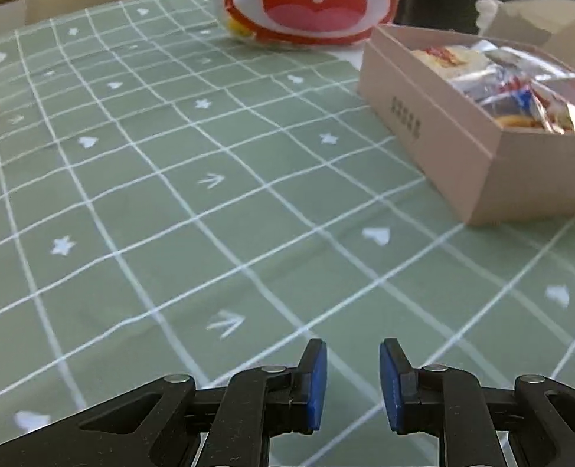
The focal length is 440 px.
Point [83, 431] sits 7 centimetres from the camera.
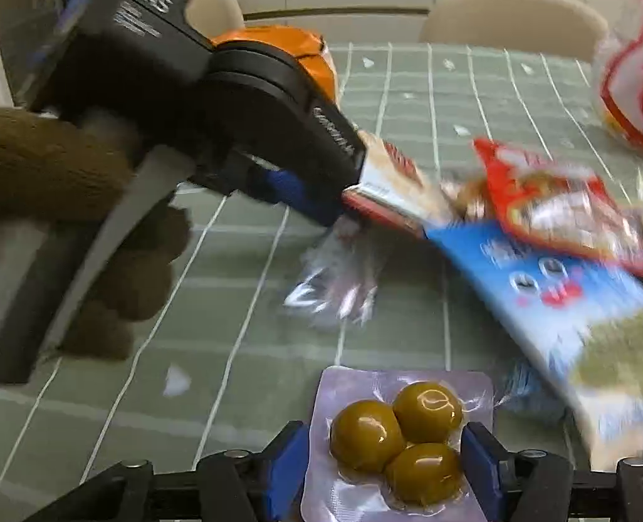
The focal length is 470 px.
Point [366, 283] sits 25 centimetres from the camera.
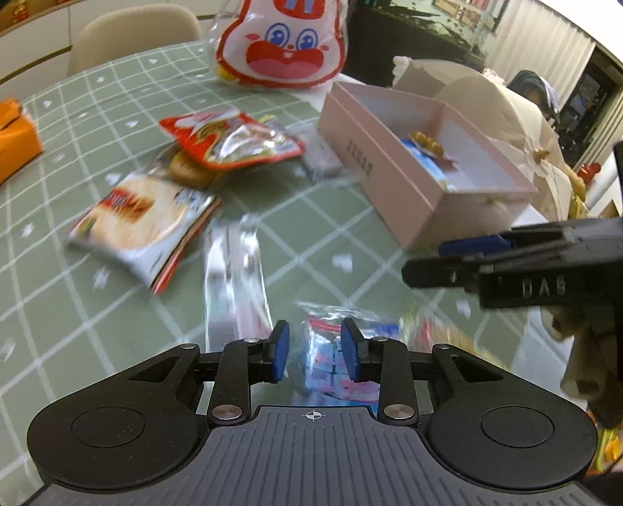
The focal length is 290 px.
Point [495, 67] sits 304 centimetres from the camera.
